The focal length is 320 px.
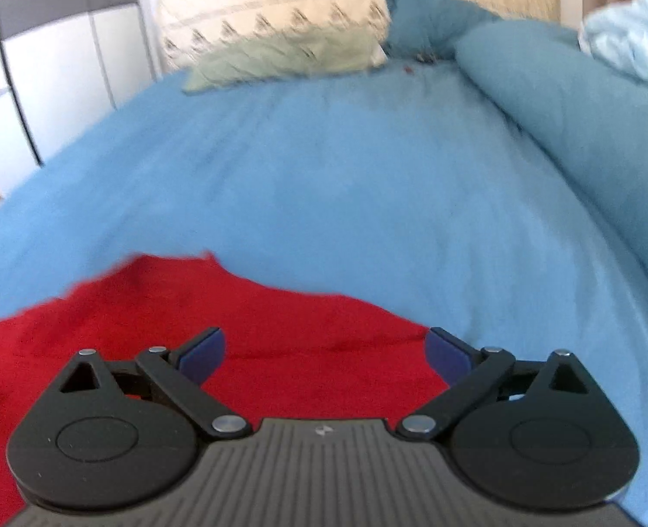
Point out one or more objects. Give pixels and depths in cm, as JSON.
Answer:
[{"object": "rolled blue duvet", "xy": [578, 130], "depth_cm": 31.0}]

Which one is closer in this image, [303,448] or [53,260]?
[303,448]

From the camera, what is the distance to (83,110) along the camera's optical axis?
0.904 metres

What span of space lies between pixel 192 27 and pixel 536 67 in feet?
4.239

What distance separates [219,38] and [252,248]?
3.985ft

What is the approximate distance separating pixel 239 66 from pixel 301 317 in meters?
0.888

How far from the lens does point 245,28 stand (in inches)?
39.83

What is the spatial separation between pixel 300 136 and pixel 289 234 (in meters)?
0.269

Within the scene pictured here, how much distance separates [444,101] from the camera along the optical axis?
613mm

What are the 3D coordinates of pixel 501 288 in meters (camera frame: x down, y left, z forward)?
(0.022, -0.154, 0.250)

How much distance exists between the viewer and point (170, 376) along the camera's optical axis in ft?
0.246

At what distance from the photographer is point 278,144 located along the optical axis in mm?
506

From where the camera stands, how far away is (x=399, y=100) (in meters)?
0.637

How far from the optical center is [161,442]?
0.159ft

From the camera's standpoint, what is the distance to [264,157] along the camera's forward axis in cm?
47.1

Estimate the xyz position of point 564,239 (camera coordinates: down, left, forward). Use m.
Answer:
(-0.025, -0.257, 0.273)

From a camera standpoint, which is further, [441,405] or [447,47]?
[447,47]

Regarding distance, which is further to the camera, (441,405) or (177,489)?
(441,405)
